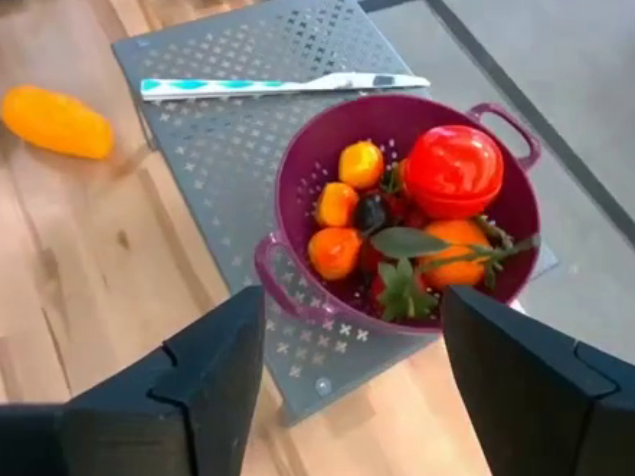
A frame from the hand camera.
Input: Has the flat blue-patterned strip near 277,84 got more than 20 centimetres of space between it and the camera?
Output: yes
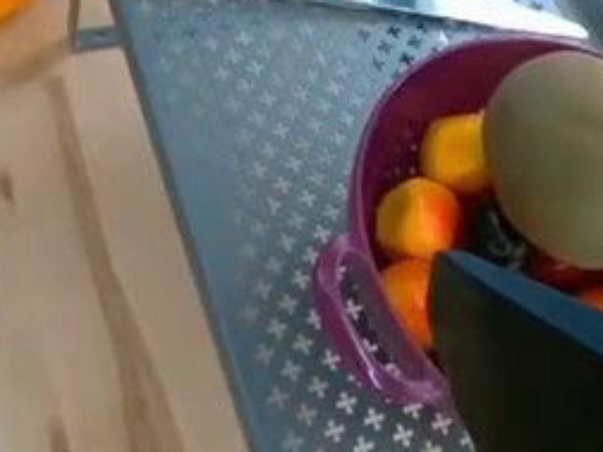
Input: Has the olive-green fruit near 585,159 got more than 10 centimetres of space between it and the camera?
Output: yes
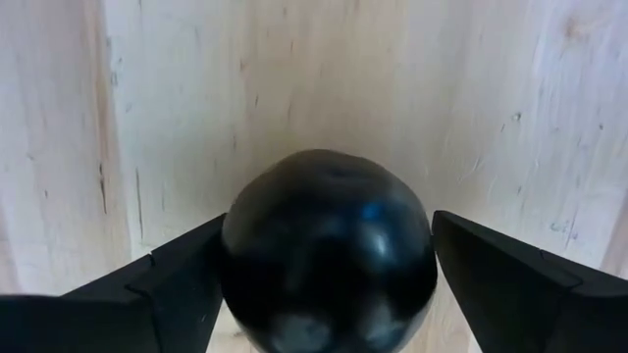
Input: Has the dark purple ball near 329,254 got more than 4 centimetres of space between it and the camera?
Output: yes
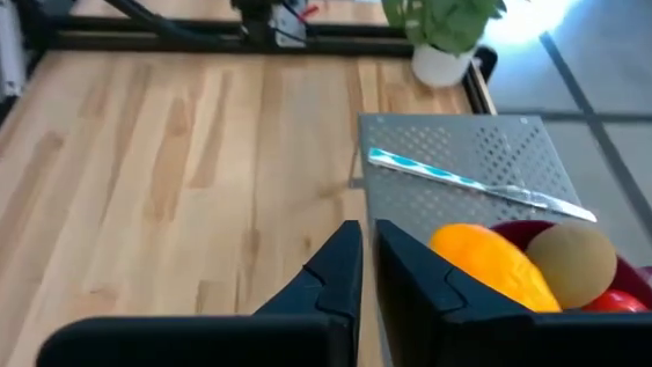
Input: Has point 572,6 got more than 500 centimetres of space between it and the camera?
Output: no
